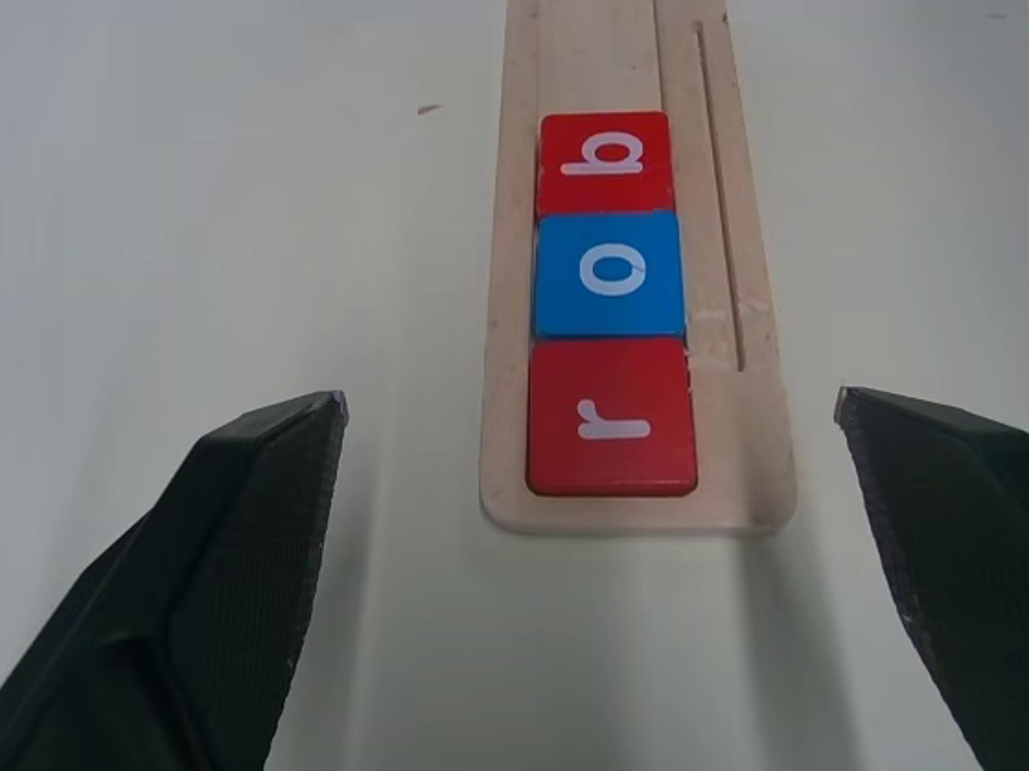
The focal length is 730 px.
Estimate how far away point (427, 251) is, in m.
0.17
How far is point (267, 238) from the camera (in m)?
0.18
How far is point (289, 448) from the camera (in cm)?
8.5
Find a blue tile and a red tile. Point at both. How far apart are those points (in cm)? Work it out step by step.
Blue tile: at (606, 267), depth ≈ 15.5 cm
Red tile: at (612, 429), depth ≈ 13.8 cm
Difference across the image ≈ 3.3 cm
Depth difference = 15.5 - 13.8 = 1.7 cm
Total distance = sqrt(difference across the image^2 + depth difference^2) = sqrt(3.3^2 + 1.7^2) = 3.7 cm
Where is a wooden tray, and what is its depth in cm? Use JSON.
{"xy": [623, 32], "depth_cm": 19.9}
